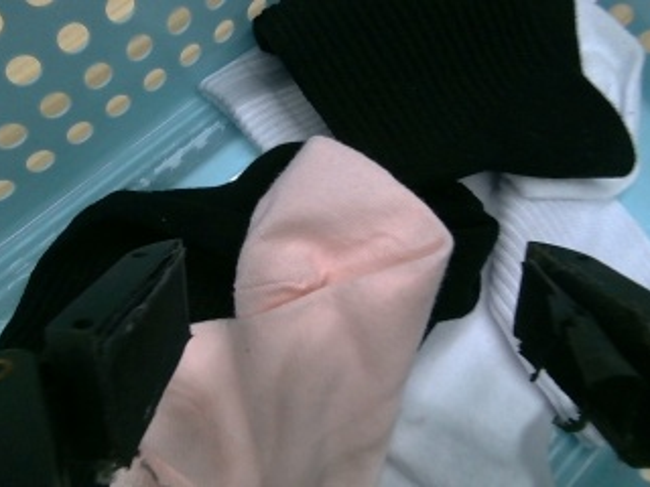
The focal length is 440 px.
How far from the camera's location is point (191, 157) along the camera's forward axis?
6.42 inches

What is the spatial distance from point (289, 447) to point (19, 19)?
12.6 cm

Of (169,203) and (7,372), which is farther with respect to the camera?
(169,203)

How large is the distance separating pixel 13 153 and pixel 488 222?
0.141m

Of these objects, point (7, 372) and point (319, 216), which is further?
point (319, 216)

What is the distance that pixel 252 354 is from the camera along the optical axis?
0.402 ft

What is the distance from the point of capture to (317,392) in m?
0.120

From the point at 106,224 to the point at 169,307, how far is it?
0.063 meters

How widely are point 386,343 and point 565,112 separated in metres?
0.095

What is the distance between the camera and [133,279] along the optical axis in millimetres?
79

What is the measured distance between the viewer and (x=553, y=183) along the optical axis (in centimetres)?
15.0

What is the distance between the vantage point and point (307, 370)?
0.395 ft

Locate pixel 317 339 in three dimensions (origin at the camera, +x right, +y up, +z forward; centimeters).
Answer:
(-0.2, -2.6, 12.1)

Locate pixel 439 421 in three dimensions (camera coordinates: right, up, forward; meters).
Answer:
(0.036, -0.056, 0.139)

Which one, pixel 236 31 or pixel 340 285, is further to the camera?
pixel 236 31

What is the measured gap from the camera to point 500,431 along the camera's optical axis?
0.143 m

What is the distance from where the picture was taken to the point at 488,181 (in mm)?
155
